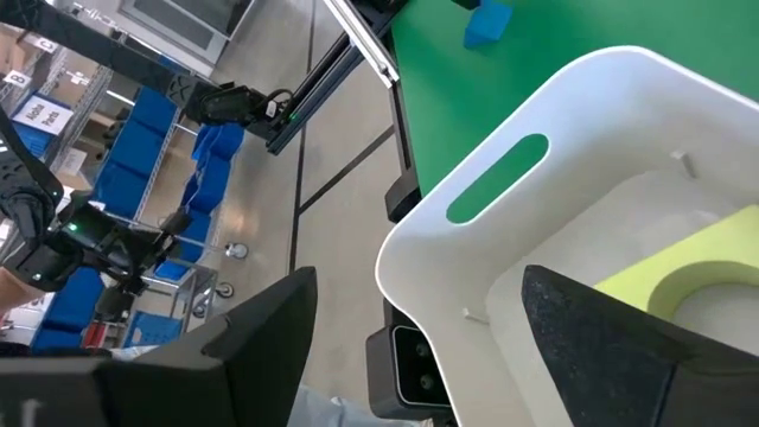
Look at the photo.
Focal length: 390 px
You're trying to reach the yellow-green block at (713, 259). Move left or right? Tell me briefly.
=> Right, I think.
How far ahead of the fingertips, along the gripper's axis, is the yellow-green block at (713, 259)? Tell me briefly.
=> Approx. 21 millimetres.
